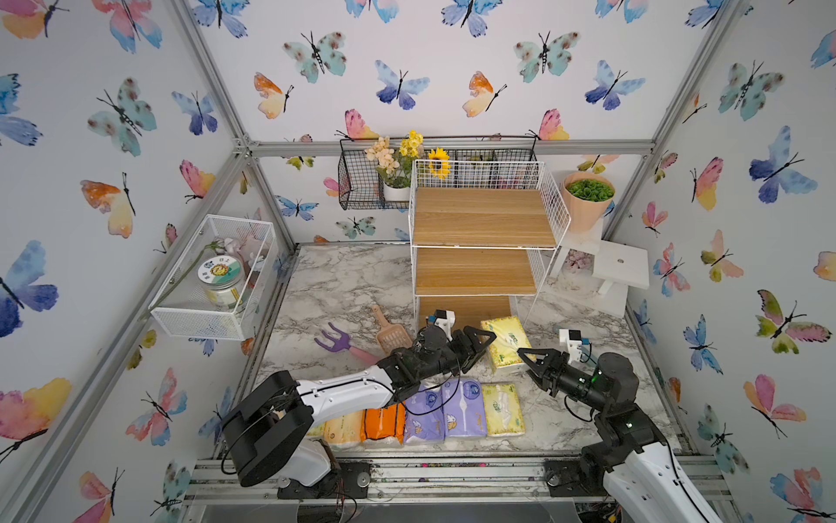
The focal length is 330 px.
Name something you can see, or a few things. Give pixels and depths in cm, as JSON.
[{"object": "aluminium base rail", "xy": [442, 478], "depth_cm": 76.2}, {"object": "white small stand", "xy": [618, 267], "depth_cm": 95.4}, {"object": "pink pot green plant", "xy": [586, 198], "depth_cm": 85.1}]
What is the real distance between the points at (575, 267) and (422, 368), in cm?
65.4
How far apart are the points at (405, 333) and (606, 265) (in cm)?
62.3
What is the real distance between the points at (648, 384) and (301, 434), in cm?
90.2
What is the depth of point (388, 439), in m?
0.756
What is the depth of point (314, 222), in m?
1.190
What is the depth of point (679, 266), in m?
0.885
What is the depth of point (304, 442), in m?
0.572
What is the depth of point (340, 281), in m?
1.134
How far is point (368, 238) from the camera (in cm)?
125.1
